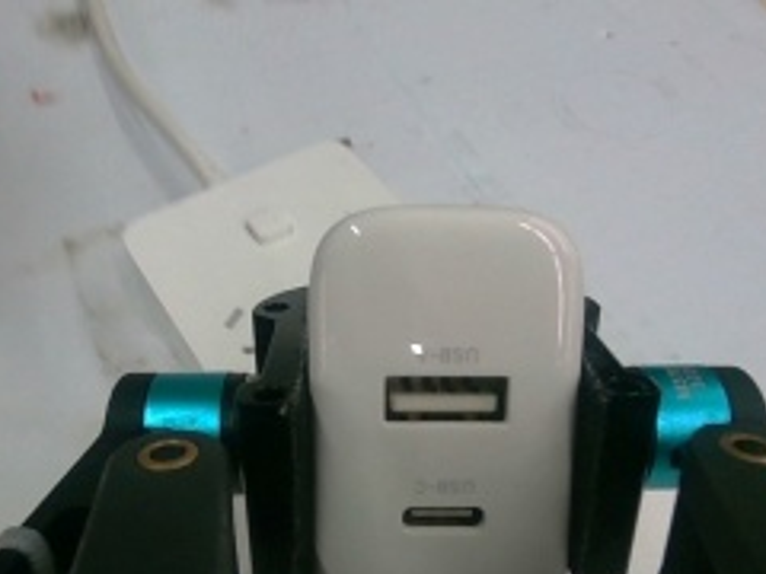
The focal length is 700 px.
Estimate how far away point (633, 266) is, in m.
0.262
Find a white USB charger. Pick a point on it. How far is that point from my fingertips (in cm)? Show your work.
Where the fingertips would meet: pixel (417, 422), depth ≈ 11.2 cm
White USB charger: pixel (438, 422), depth ≈ 8.2 cm
Ahead = object depth − fingertip depth = 8.2 − 11.2 = -3.0 cm
Right of the fingertips ≈ 0.0 cm
Down from the fingertips ≈ -0.2 cm
Straight-line distance = √(ahead² + right² + down²) = √((-3.0)² + 0.0² + (-0.2)²) = 3.0 cm
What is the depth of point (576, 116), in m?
0.308
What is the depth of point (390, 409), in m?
0.081
